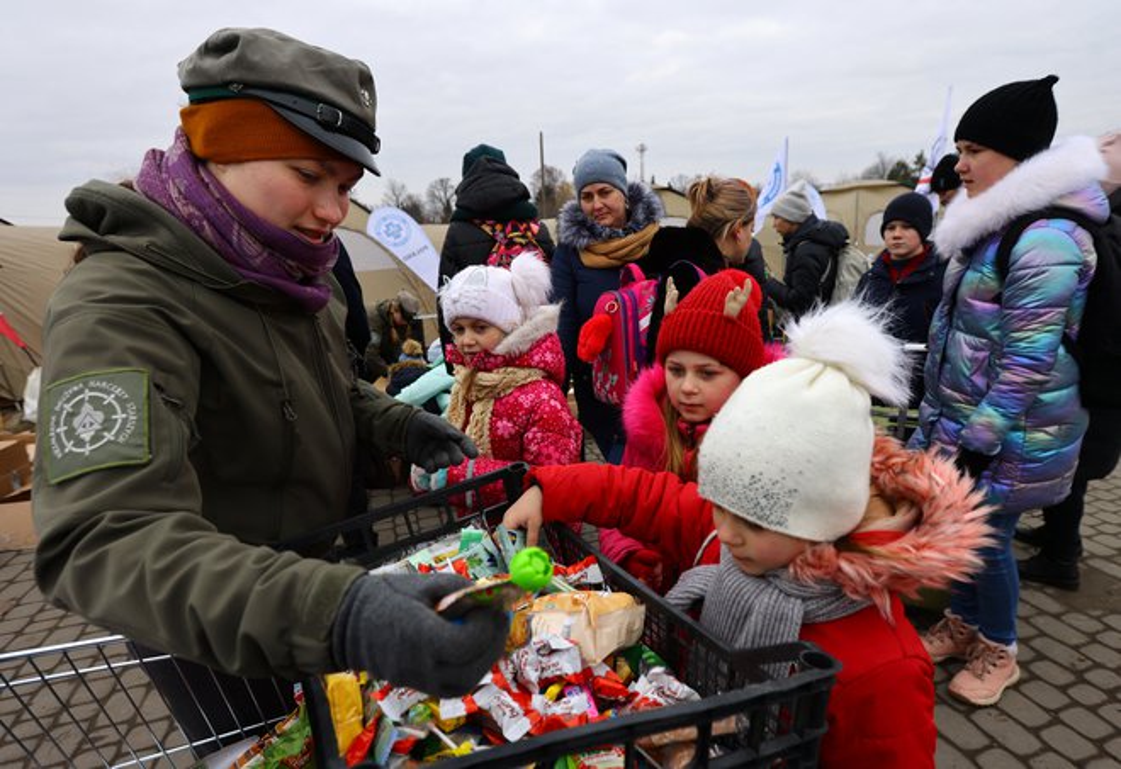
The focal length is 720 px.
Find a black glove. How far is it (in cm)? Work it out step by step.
Position in the image: (416, 634)
Endpoints: (337, 617), (501, 652)
Size in pixels = sqrt((501 - 337)**2 + (652 - 617)**2) = 168 px
Physical size ~ 13.8 cm
Distance from the camera = focal length * physical size / size in pixels = 720 * 13.8 / 168 = 59.1 cm
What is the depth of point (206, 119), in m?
0.884
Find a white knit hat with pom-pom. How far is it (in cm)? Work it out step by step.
Position in the image: (805, 426)
Endpoints: (751, 520), (875, 309)
Size in pixels = sqrt((875 - 751)**2 + (520 - 309)**2) = 245 px
Physical size ~ 28.6 cm
Distance from the camera = focal length * physical size / size in pixels = 720 * 28.6 / 245 = 84.0 cm
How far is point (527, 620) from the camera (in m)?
0.903
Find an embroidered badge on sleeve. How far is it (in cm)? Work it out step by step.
Position in the image: (97, 423)
Endpoints: (46, 472), (146, 372)
Size in pixels = sqrt((146 - 46)**2 + (472 - 372)**2) = 141 px
Physical size ~ 13.3 cm
Distance from the camera = focal length * physical size / size in pixels = 720 * 13.3 / 141 = 67.9 cm
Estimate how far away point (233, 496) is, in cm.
92.4
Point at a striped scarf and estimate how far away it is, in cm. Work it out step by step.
Position in the image: (236, 226)
Endpoints: (145, 158), (330, 296)
Size in pixels = sqrt((330 - 145)**2 + (296 - 158)**2) = 231 px
Physical size ~ 28.7 cm
Distance from the camera = focal length * physical size / size in pixels = 720 * 28.7 / 231 = 89.5 cm
